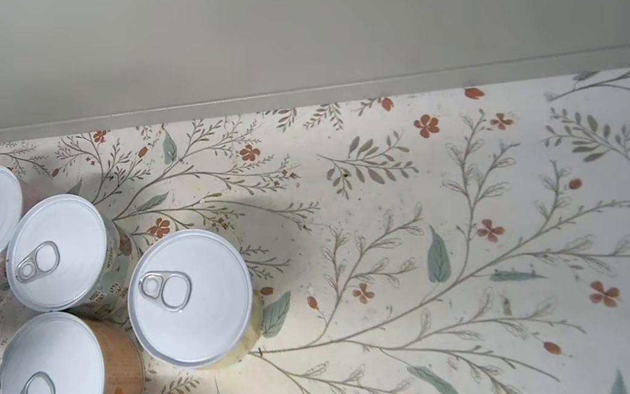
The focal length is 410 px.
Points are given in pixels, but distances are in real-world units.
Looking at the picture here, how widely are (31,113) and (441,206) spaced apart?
32.4 centimetres

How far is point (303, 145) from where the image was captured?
330mm

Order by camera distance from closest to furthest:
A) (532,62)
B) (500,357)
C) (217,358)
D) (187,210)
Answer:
(217,358)
(500,357)
(187,210)
(532,62)

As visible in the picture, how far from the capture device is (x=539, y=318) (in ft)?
0.96

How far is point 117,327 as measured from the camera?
0.28 meters

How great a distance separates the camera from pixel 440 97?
0.34m

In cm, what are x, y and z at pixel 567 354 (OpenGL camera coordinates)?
(13.3, -8.4, -28.5)

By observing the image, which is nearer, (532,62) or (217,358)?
(217,358)

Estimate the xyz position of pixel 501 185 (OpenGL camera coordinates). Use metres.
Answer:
(0.114, 0.007, -0.321)

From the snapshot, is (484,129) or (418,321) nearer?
(418,321)

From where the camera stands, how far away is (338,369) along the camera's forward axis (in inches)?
10.82

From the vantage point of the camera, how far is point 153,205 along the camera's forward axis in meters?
0.31

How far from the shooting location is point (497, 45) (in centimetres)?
31.4

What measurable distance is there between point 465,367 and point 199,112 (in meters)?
0.24

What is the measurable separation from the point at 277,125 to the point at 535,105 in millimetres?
173

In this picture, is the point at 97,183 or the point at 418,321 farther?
the point at 97,183

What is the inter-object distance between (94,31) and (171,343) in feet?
0.62

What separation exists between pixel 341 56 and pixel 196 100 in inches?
4.36

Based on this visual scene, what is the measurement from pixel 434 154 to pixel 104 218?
0.767ft

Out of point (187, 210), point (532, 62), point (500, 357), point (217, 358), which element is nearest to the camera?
point (217, 358)

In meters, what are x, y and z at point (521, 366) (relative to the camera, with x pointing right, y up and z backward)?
(0.111, -0.091, -0.281)

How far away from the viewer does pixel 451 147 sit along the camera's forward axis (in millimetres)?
330

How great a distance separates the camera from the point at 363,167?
0.32m
